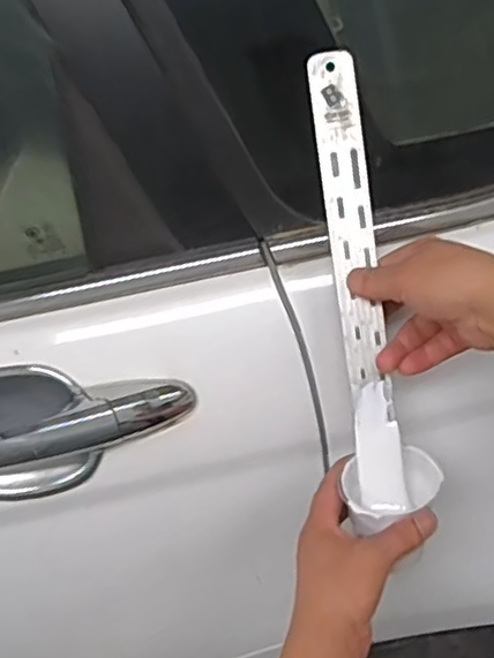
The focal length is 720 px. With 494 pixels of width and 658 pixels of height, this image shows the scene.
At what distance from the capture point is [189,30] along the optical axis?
97.3cm

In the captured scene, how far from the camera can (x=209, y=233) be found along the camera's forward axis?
0.589 meters

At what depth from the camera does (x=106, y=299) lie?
0.621m

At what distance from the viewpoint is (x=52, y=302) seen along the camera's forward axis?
2.036 feet

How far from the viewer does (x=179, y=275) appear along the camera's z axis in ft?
2.003

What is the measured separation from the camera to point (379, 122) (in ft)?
4.681

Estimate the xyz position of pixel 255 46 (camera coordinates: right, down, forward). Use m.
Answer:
(0.019, -0.362, 0.984)

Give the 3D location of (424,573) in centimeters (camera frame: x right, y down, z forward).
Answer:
(20.2, 27.8, 77.7)

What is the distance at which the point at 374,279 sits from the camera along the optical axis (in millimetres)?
506

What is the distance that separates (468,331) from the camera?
451 millimetres

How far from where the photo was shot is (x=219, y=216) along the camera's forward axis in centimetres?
58.5

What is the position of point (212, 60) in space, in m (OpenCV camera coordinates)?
(-0.036, -0.343, 0.990)

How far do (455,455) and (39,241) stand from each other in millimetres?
464
